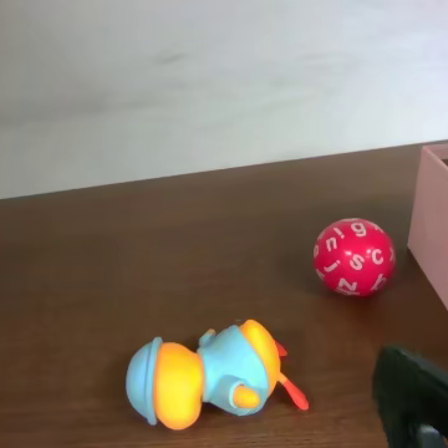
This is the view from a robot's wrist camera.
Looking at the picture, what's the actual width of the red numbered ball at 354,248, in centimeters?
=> 6.2 cm.
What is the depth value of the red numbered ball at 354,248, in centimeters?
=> 31.8 cm.
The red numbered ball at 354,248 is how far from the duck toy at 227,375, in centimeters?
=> 14.8 cm.
